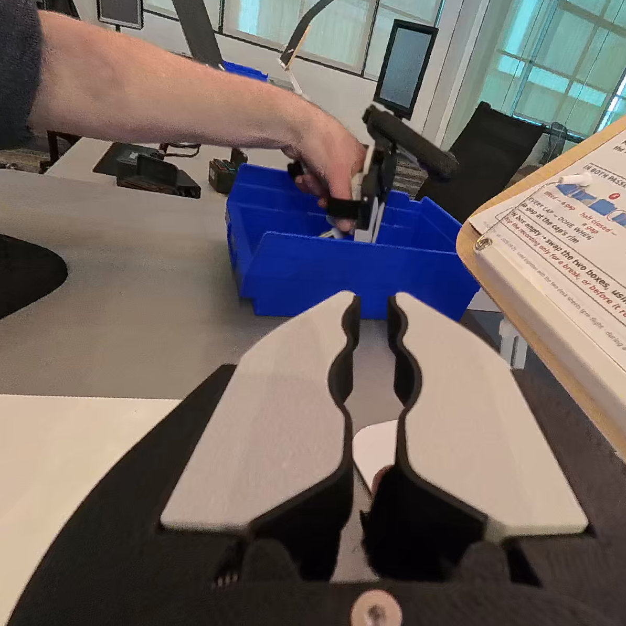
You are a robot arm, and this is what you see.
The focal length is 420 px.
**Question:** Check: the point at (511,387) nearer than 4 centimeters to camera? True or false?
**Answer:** False.

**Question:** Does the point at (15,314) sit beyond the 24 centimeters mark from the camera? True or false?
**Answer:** True.

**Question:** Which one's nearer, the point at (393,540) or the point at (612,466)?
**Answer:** point at (612,466)

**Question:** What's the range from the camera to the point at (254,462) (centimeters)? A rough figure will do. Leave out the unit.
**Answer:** 7

